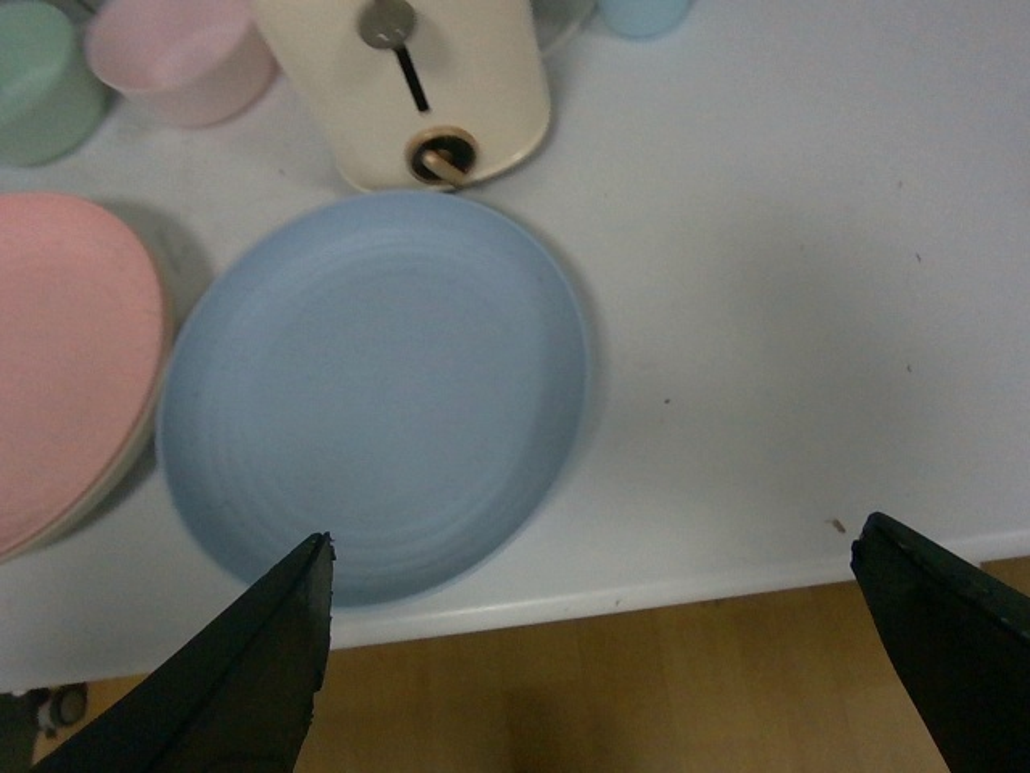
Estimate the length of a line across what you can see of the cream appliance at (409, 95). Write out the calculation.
Actual size ≈ 12.7 cm
Endpoints: (301, 95), (547, 95)
Size in pixels = 547 - 301 = 246 px
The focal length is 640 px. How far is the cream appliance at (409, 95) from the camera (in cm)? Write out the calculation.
Depth = focal length × actual size / size in pixels = 640 × 12.7 / 246 = 33.0 cm
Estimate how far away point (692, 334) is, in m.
0.329
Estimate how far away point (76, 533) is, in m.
0.337
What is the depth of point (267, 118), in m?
0.432
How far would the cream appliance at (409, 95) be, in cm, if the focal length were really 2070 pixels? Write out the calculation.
Depth = focal length × actual size / size in pixels = 2070 × 12.7 / 246 = 106.9 cm
